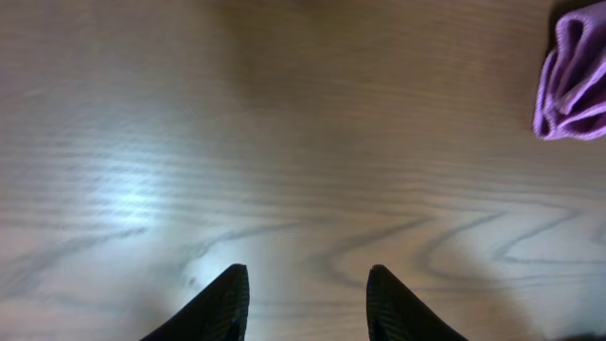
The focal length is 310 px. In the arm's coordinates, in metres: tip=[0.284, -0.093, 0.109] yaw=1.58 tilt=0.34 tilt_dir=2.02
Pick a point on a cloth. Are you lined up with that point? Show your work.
Cloth: at (571, 98)
Where the gripper would land: (248, 167)
Error right in the image ≈ 0.237 m
Error up in the image ≈ 0.047 m
Image right, in the arm's axes = (cos(yaw), sin(yaw)) = (cos(1.58), sin(1.58)) = (-0.009, 1.000)
Image up, in the arm's axes = (-sin(yaw), cos(yaw)) = (-1.000, -0.009)
Move = error right × image right + error up × image up = 0.237 × (-0.009, 1.000) + 0.047 × (-1.000, -0.009) = (-0.049, 0.237) m
New position = tip + move = (0.284, -0.093) + (-0.049, 0.237) = (0.235, 0.144) m
Distance to move = √((-0.049)² + 0.237²) = 0.242 m
Lined up (within 0.02 m)? 0.242 ≥ 0.02, so no
